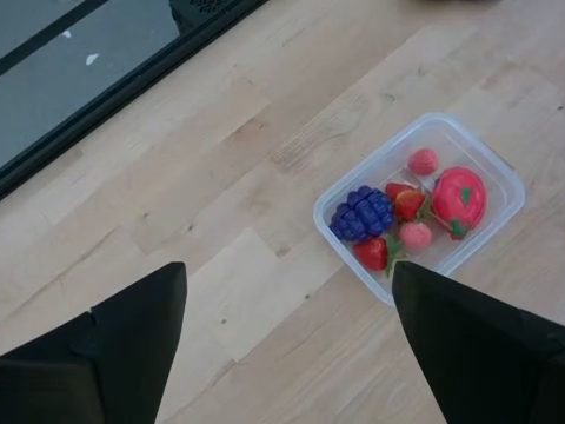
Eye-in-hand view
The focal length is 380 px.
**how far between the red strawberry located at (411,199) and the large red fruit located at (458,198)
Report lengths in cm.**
4.1 centimetres

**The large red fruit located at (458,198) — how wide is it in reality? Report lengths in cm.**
5.1 centimetres

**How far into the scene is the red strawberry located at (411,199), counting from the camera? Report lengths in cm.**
35.2 centimetres

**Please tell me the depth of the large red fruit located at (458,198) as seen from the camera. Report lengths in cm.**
34.6 centimetres

